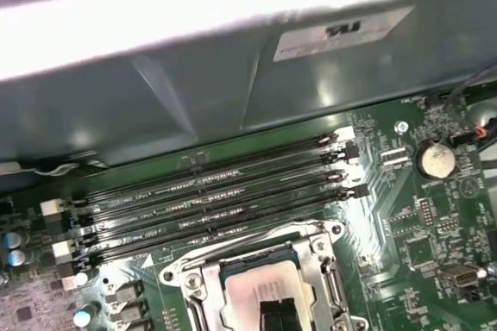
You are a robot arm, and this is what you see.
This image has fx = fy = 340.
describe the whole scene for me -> A green computer motherboard is mounted inside a grey metal case, seen from above. Four long dark slots run across the board above a processor in a metal frame, with a round coin cell over to the right. Dark gripper fingers show at the bottom edge, over the processor.
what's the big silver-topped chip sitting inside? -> a metal socket frame
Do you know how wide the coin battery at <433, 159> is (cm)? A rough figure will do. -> 2 centimeters
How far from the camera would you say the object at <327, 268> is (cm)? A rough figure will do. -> 18 centimeters
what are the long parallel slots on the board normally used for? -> They hold the computer's memory (RAM) modules.
